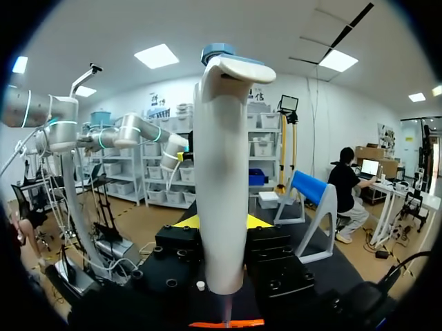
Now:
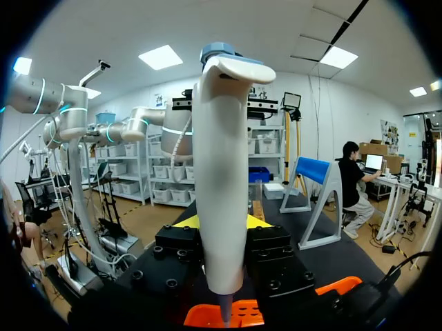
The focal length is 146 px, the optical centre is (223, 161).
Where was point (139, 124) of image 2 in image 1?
[131, 132]
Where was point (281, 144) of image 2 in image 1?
[277, 147]
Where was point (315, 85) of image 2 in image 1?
[313, 88]
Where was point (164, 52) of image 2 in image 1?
[160, 50]
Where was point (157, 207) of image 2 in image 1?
[151, 208]
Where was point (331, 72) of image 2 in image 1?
[329, 74]
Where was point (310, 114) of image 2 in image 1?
[307, 117]
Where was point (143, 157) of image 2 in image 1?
[137, 158]
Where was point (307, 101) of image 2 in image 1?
[304, 104]
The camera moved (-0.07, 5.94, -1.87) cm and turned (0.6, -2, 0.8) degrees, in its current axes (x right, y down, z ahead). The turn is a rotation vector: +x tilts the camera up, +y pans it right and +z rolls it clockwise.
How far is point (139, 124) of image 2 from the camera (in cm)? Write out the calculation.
In image 1: (131, 132)
Lens distortion: too large to triangulate
Depth by eye ≈ 66.0 cm
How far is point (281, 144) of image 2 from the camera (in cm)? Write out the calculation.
In image 1: (277, 147)
Lens distortion: small
Without the rotation = (277, 147) rotated by (-0.6, 2, -0.8) degrees = (283, 148)
Shift in y = 148 - 144 = 4 px, too small to triangulate
Depth by eye ≈ 240.8 cm
